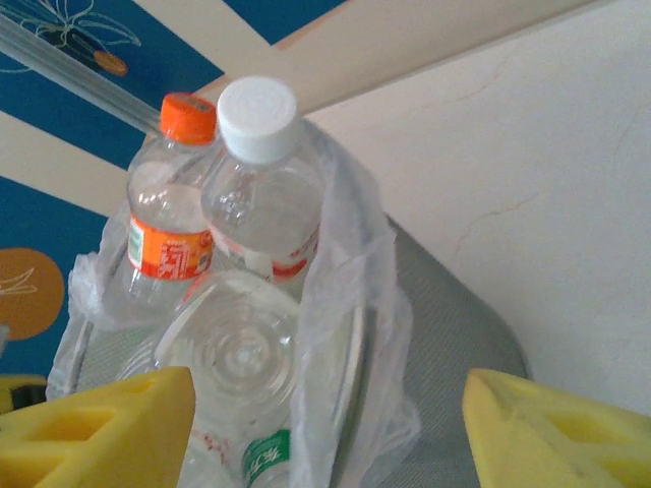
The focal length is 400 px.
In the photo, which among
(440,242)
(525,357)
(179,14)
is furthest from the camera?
(179,14)

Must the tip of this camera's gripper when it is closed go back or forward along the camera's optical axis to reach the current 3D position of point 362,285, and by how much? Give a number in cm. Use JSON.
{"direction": "forward", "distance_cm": 2.7}

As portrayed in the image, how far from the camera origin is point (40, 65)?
2.392ft

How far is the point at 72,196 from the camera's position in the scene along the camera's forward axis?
2.522 feet

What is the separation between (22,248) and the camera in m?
0.705

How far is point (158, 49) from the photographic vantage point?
0.679m

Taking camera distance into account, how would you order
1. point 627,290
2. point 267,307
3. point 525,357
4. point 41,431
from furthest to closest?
1. point 525,357
2. point 627,290
3. point 267,307
4. point 41,431

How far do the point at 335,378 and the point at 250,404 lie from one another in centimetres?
7.4

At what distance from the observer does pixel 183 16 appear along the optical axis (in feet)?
1.963

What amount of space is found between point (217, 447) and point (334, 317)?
113 mm

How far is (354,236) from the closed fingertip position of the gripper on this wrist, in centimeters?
5.2

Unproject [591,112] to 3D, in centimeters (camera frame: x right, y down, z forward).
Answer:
(26.1, -12.9, 38.6)

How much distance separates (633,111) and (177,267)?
41.5cm

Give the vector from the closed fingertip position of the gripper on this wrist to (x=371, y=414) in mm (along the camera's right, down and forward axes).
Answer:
(14, 20, 32)

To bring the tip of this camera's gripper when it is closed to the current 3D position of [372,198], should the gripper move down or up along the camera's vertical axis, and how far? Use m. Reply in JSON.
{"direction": "up", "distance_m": 0.050}

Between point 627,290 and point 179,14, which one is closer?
point 627,290

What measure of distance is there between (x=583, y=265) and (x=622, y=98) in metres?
0.168

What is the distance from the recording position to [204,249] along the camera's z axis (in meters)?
0.266

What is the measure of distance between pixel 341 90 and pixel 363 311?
2.056 feet

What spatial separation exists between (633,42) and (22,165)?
35.59 inches

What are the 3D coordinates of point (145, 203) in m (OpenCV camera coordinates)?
(-0.105, -0.024, 0.236)

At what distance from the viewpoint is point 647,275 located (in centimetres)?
31.2

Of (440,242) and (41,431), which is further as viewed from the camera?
(440,242)

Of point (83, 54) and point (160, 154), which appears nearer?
point (160, 154)

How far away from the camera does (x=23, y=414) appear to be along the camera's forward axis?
0.068 meters

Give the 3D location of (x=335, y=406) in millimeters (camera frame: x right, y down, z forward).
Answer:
(4, 50, 122)

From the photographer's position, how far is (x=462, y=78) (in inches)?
20.08
